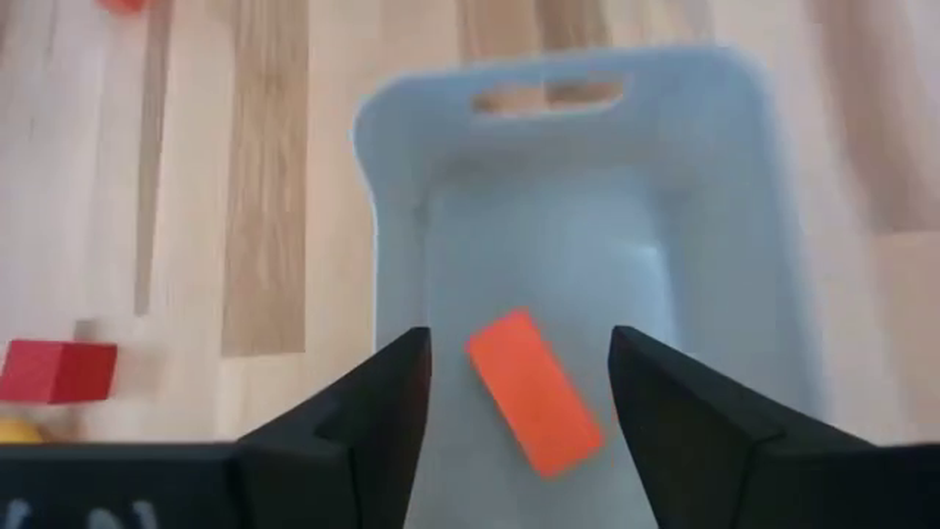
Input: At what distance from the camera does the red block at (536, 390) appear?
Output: 0.176 meters
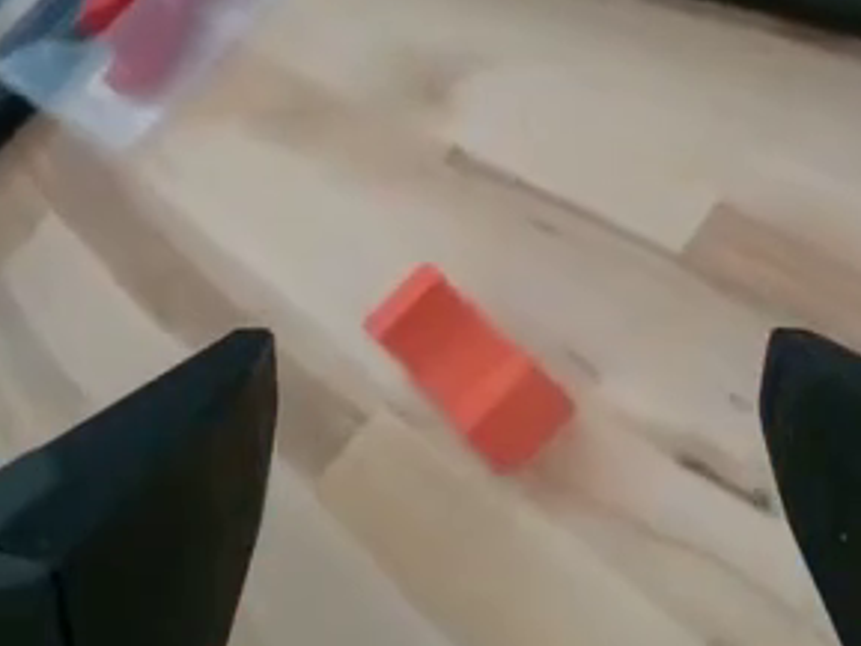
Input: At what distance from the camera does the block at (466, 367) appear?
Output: 0.300 meters
